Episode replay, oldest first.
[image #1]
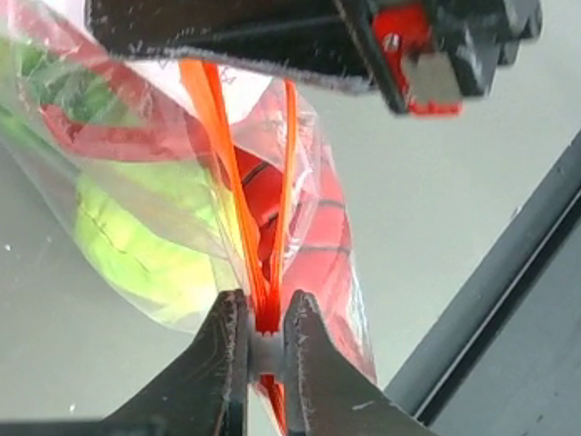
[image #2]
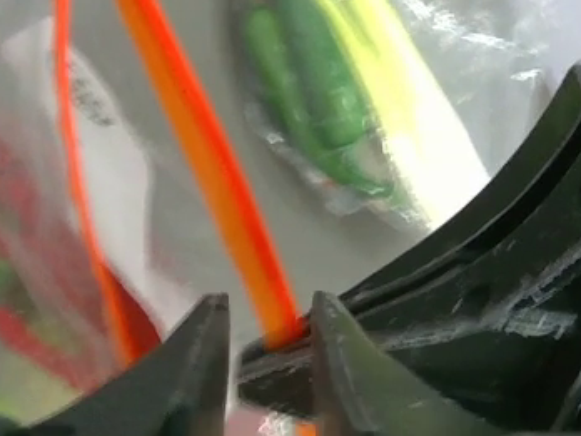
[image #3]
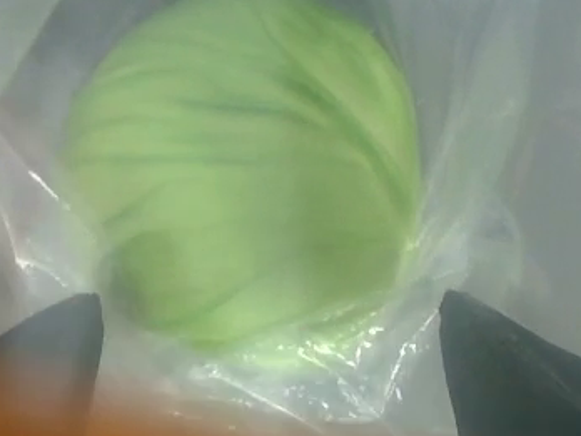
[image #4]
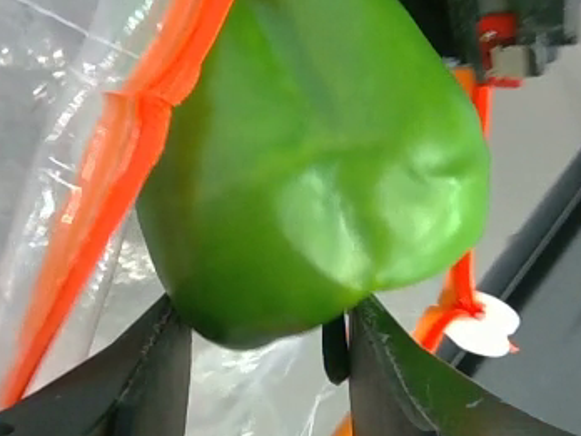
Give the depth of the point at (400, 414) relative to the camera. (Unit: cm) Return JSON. {"value_cm": 8.2}
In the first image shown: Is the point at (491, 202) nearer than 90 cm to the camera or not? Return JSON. {"value": true}
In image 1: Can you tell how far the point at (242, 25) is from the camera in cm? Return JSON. {"value_cm": 12.4}
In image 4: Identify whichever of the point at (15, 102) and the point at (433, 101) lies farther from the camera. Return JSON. {"value": "point at (15, 102)"}
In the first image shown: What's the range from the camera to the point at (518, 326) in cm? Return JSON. {"value_cm": 44.1}
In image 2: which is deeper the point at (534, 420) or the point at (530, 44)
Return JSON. {"value": "point at (530, 44)"}
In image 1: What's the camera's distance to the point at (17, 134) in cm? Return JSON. {"value_cm": 32.7}
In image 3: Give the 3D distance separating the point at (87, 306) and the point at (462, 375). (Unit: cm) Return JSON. {"value_cm": 7.9}
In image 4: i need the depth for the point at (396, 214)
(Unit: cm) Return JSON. {"value_cm": 11.7}
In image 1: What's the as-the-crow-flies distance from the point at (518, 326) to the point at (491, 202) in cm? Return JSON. {"value_cm": 8.5}
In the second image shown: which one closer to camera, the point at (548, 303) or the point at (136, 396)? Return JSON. {"value": "point at (136, 396)"}
